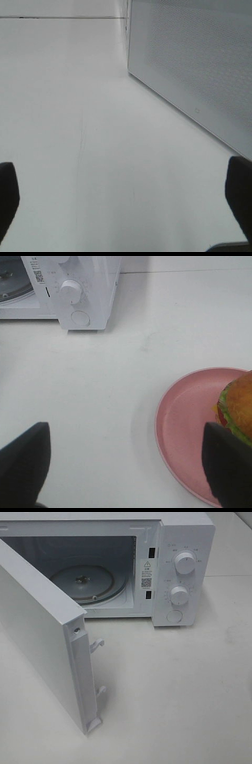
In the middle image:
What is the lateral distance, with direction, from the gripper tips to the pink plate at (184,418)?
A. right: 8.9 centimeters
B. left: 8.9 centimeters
A.
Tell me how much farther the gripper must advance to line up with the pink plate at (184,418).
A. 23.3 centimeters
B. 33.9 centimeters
A.
